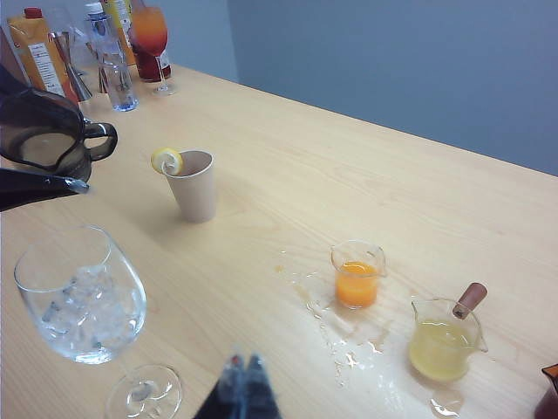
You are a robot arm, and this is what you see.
How far is the measuring cup @ (44, 131) displaced sideways from the gripper fingers? Measure in inches.
Left by 6.6 inches

What is the depth gap between the gripper fingertips and the measuring cup @ (44, 131), along the approach direction only? Measure in inches.
8.2 inches

Is the goblet @ (83, 298) left or right of the robot hand?
Left

